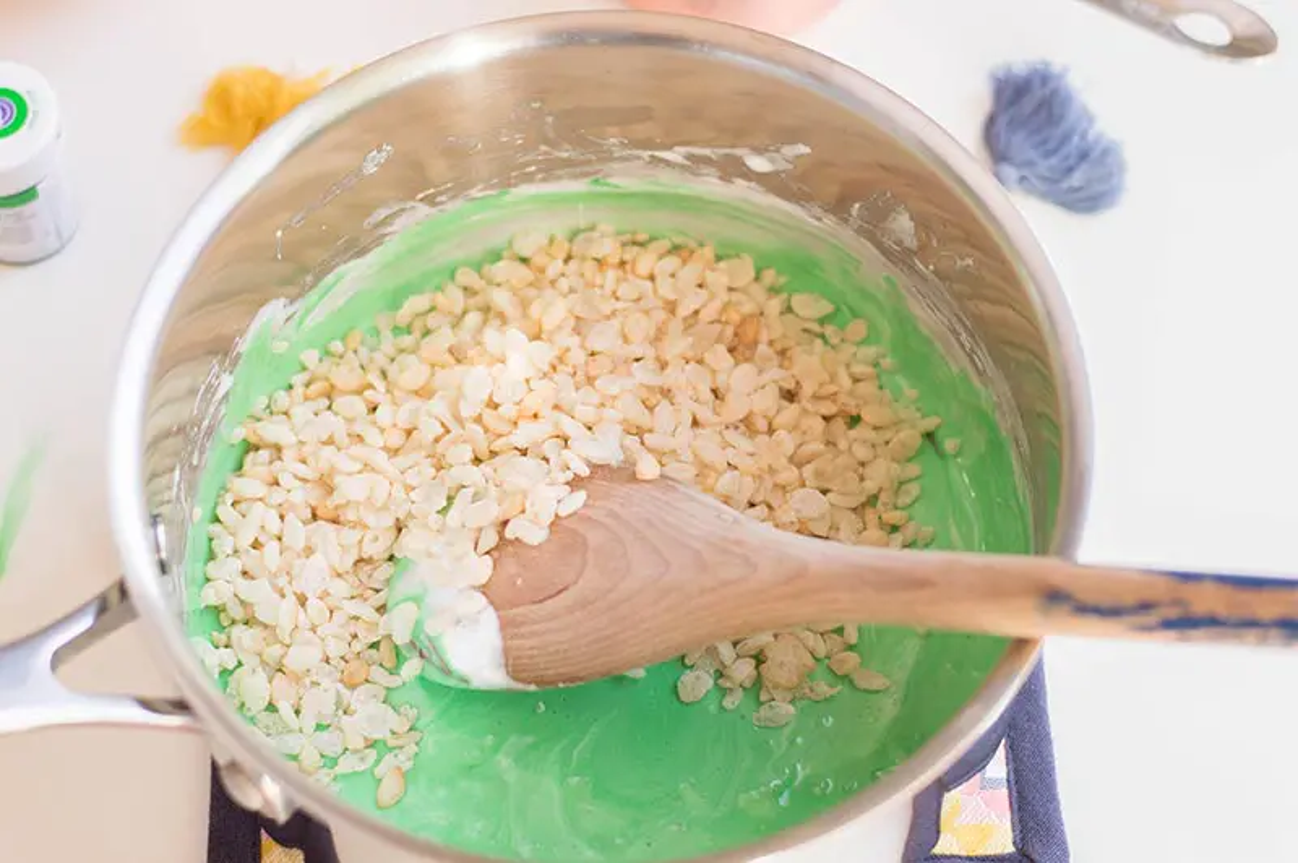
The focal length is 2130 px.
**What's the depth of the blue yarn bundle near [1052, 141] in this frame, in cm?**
Close to 51.2 cm.

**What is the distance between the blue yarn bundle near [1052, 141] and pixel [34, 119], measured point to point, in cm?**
That's roughly 23.5 cm.

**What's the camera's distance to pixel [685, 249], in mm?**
Somewhere near 481 mm.

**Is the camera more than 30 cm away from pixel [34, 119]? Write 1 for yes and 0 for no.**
1

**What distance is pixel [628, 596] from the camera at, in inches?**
Approximately 16.7 in.

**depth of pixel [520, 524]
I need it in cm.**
I'd estimate 44.1 cm.

